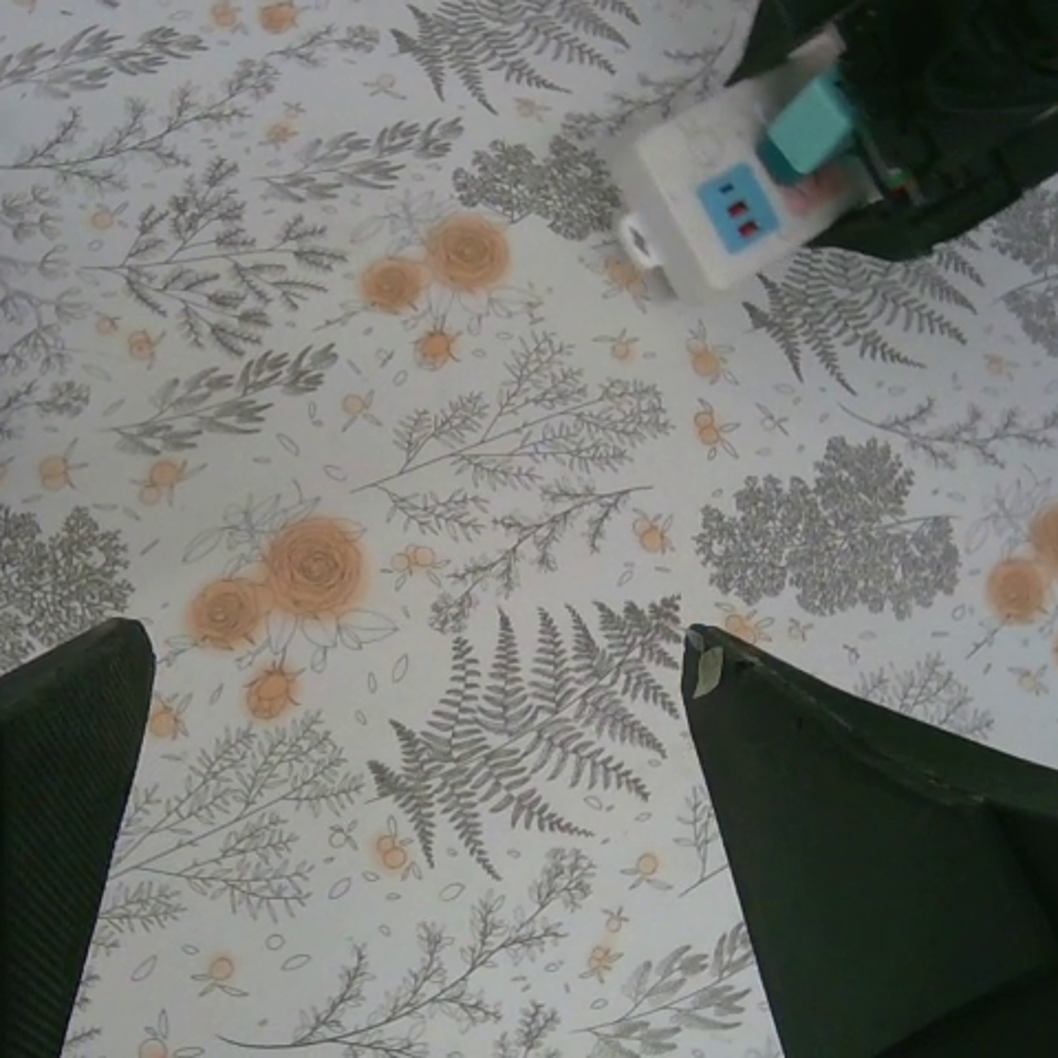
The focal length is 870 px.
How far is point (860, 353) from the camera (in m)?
0.432
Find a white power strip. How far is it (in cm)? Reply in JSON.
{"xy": [686, 170], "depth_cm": 38.8}
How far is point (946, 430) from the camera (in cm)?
42.7
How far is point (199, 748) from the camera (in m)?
0.355
